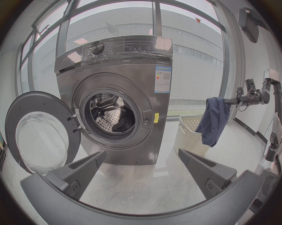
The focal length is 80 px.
Along the viewing direction, how far away is the steel drum seen at (111, 115)?
(a) 26.7 inches (b) 52.7 inches
a
Along the viewing direction, how far away is the spot at (134, 110)?
(a) 6.6 inches (b) 27.8 inches (c) 13.6 inches
c
Along the viewing direction, how far away is the spot at (71, 128)?
(a) 12.3 inches (b) 24.3 inches
a
Along the viewing direction, how far away is the spot at (161, 121)?
(a) 14.5 inches (b) 7.9 inches
a
Along the viewing direction, how far away is the spot at (127, 133)?
(a) 18.1 inches (b) 37.0 inches
a
Along the viewing direction, how far away is the spot at (111, 49)?
(a) 5.9 inches (b) 8.8 inches
b
